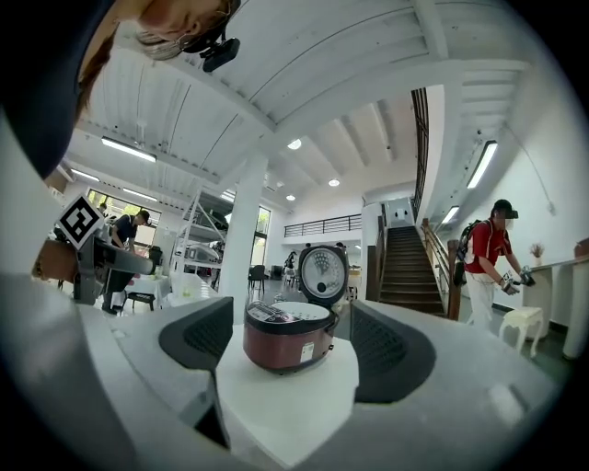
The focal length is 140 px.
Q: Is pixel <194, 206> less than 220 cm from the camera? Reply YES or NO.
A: YES.
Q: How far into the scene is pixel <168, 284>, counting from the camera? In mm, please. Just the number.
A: 1818
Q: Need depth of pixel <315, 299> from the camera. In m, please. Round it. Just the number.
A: 0.61
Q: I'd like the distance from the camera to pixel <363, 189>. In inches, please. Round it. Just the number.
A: 235
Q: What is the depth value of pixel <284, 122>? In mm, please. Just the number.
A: 1483
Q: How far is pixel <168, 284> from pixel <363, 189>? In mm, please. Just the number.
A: 7495
